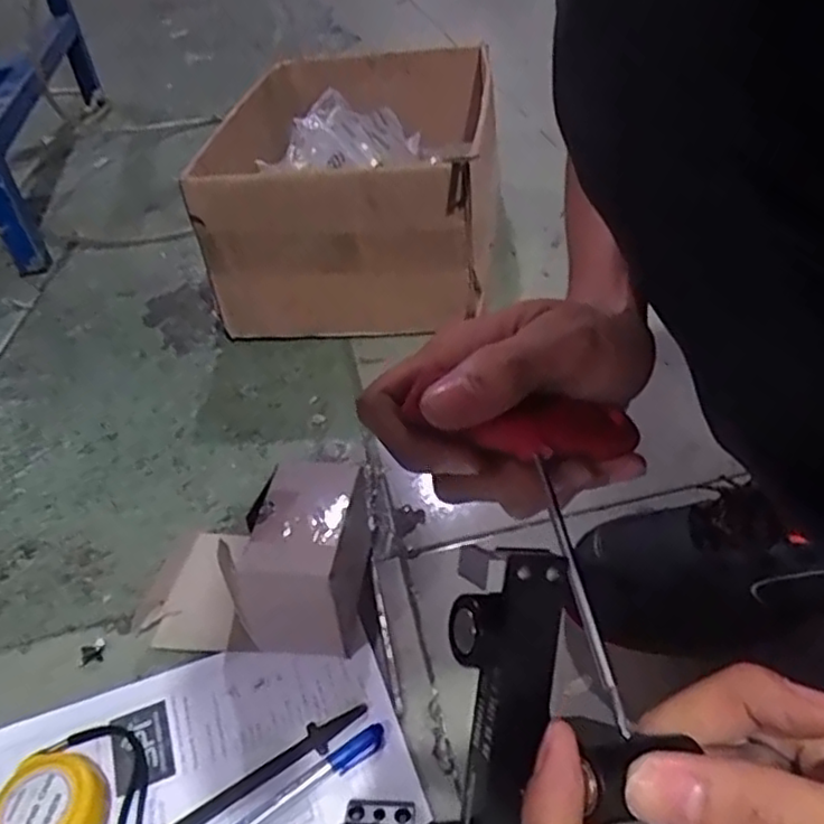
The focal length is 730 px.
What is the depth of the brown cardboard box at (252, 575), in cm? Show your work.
Opposite edges: (155, 584), (362, 583)
True size: about 15.7 cm
Apparent size = sqrt((362 - 155)^2 + (584 - 583)^2) = 207 px
Distance from the camera = focal length * true size / apparent size = 730 * 15.7 / 207 = 55.4 cm
